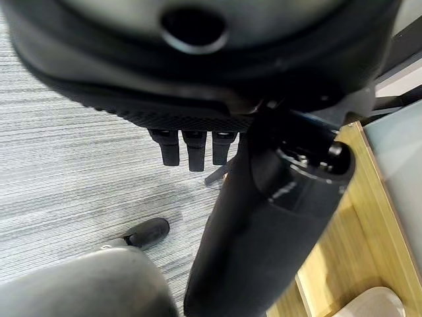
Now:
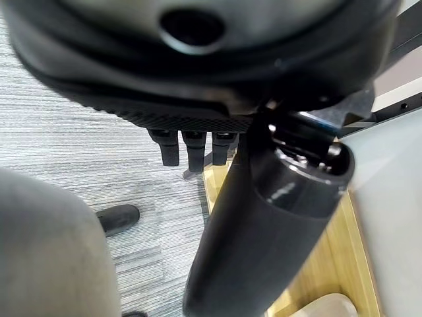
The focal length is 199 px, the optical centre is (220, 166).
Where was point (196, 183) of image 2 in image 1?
[217, 188]
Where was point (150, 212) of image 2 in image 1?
[178, 223]
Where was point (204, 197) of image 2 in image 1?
hidden
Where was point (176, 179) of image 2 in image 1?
[198, 186]
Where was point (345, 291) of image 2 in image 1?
[386, 283]
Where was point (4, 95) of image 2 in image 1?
[30, 129]
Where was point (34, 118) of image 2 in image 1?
[61, 147]
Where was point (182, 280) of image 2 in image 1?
hidden
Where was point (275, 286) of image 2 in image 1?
on the gripper
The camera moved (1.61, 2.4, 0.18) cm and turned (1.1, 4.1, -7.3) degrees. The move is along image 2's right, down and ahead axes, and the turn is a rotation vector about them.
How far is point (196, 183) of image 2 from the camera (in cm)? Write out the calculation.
In image 1: (217, 188)
Lens distortion: small
Without the rotation = (217, 188) rotated by (-1.1, -4.1, 7.3) degrees = (200, 190)
Disparity in y = 190 - 183 = 7 px, too small to triangulate
Estimated depth ≈ 62.0 cm
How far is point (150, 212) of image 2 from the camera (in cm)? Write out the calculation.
In image 1: (178, 223)
Lens distortion: small
Without the rotation = (178, 223) rotated by (-1.1, -4.1, 7.3) degrees = (155, 221)
Disparity in y = 221 - 212 = 9 px, too small to triangulate
Estimated depth ≈ 55.1 cm
